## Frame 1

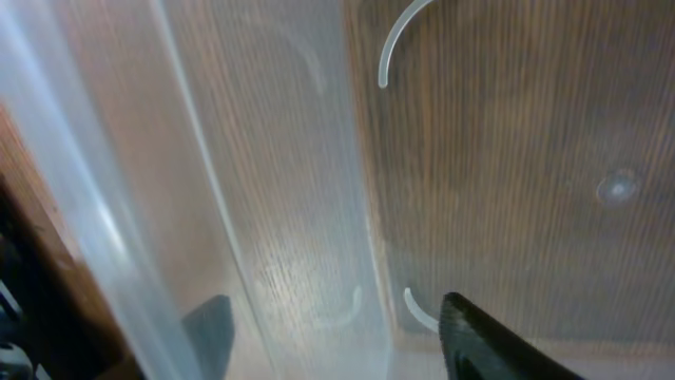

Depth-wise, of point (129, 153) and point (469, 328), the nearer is point (469, 328).
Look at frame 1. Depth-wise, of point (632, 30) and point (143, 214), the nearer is point (632, 30).
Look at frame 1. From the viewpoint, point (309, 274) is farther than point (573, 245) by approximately 0.030 m.
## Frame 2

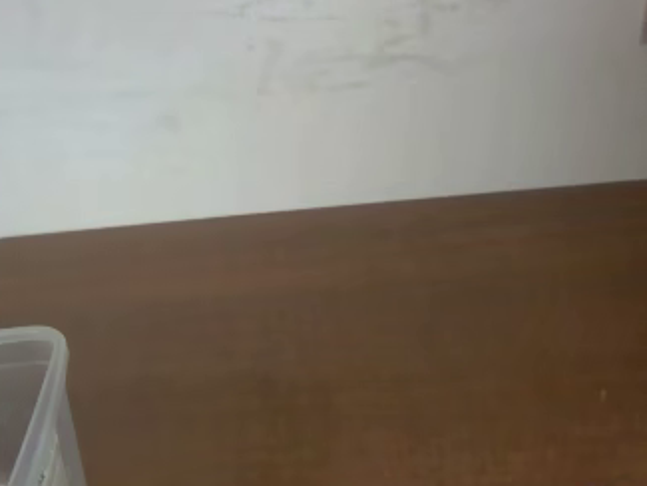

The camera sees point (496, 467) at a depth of 0.328 m.
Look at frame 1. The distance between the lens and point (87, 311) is 0.209 m.
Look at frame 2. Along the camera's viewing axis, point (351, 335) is 0.437 m out.
